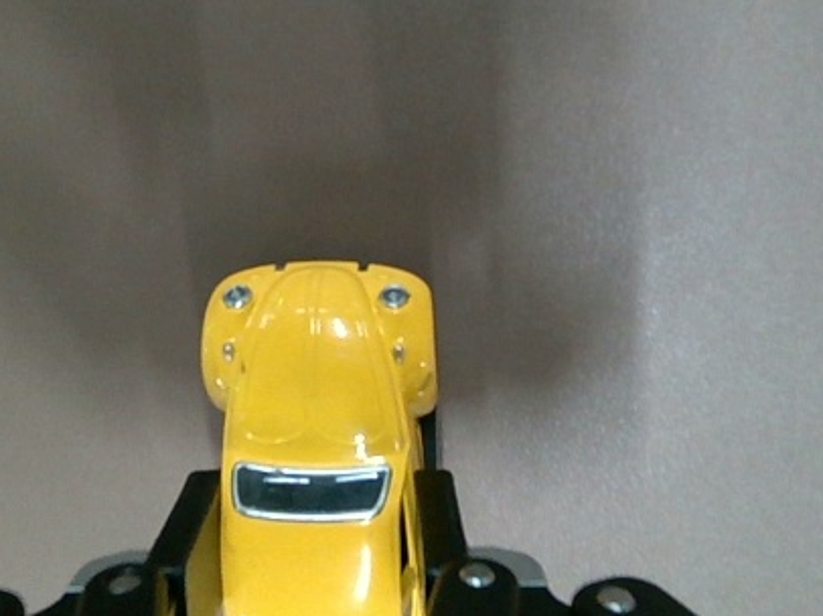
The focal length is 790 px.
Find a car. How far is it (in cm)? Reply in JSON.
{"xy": [313, 503], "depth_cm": 13.6}
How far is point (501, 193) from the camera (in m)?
0.16
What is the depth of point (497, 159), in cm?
15.5
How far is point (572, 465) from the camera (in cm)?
16.4
